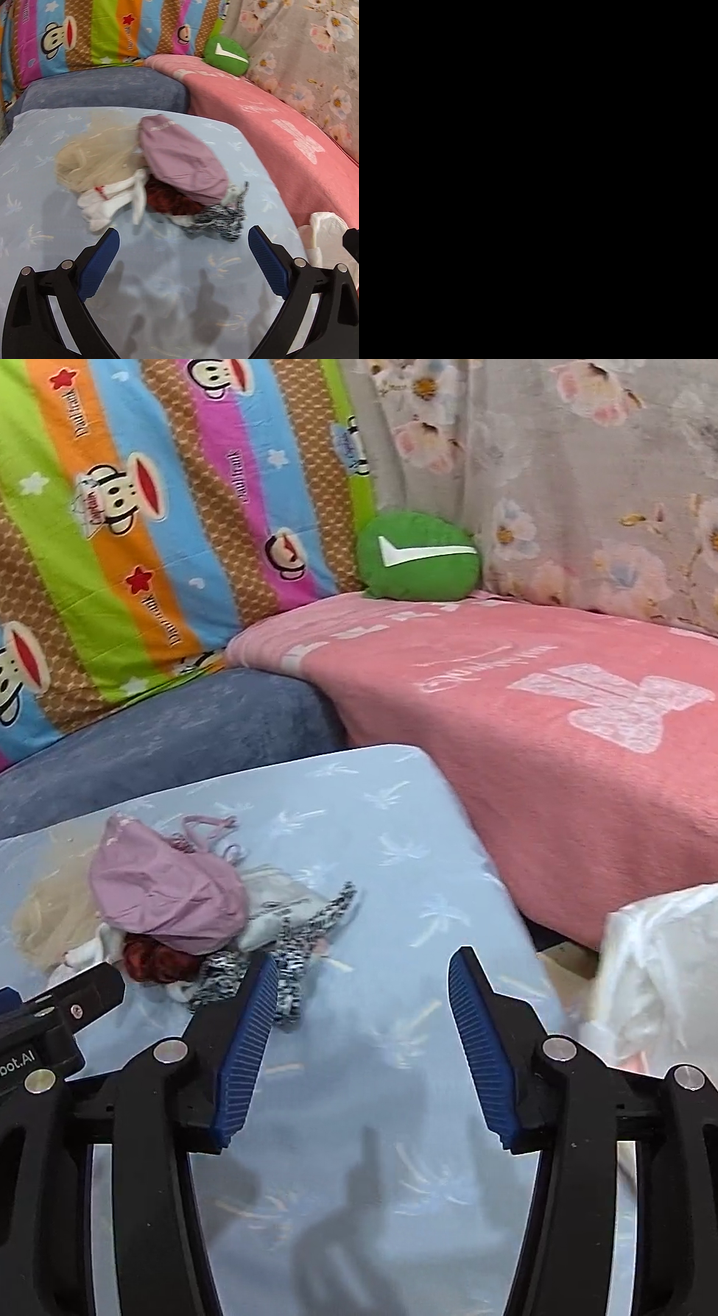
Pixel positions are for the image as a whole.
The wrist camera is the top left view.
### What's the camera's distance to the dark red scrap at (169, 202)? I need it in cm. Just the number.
20.1

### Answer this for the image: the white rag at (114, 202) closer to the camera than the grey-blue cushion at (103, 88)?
Yes

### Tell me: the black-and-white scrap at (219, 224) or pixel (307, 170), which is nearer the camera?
black-and-white scrap at (219, 224)

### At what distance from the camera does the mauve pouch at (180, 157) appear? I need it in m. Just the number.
0.186

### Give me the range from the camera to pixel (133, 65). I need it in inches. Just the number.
32.0

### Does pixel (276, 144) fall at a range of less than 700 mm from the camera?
Yes

